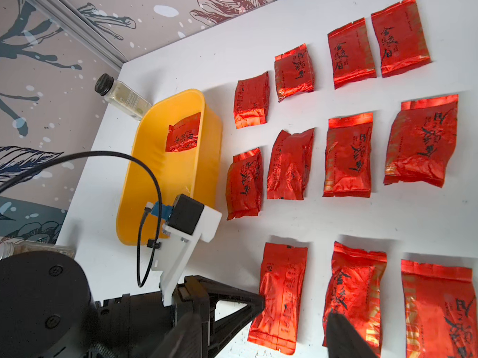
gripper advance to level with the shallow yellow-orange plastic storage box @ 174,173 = 352 millimetres
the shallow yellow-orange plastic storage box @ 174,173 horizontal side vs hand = Left
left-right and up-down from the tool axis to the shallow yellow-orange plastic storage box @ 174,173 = Left: 167 millimetres and down: 85 millimetres
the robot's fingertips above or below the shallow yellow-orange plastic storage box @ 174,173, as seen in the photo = Below
